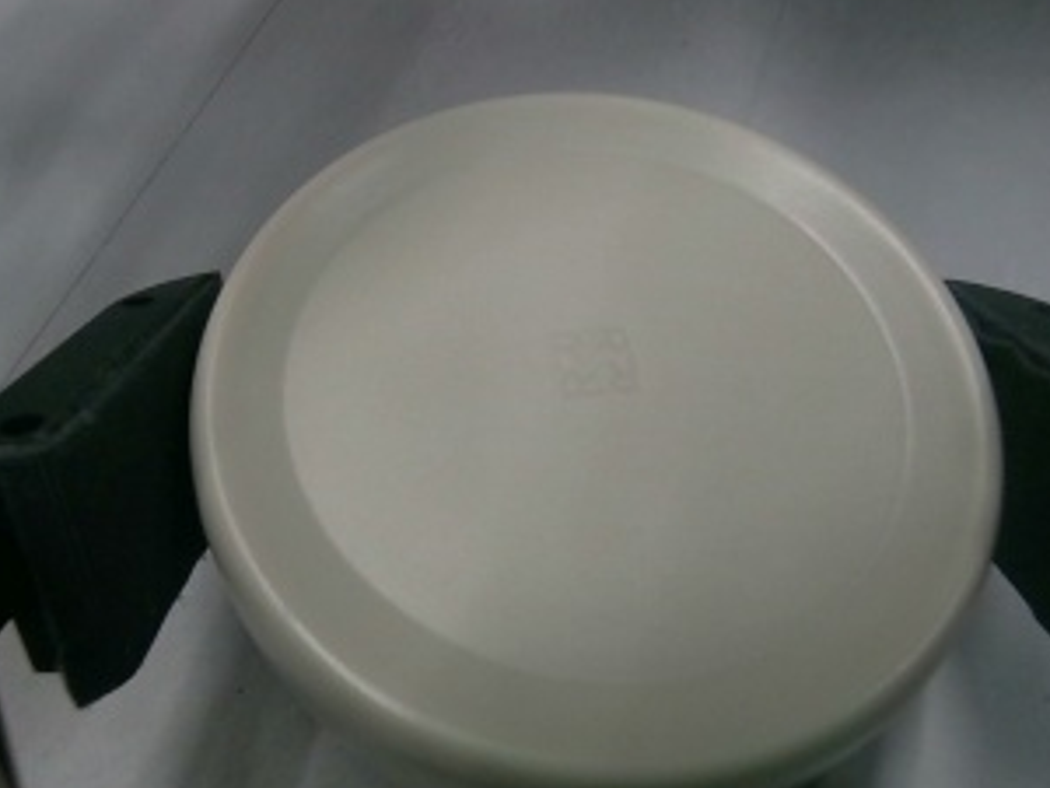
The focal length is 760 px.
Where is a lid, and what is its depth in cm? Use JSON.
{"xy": [596, 436], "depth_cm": 7.7}
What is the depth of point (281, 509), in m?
0.072
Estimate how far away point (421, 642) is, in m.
0.067
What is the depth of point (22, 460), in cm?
6.3
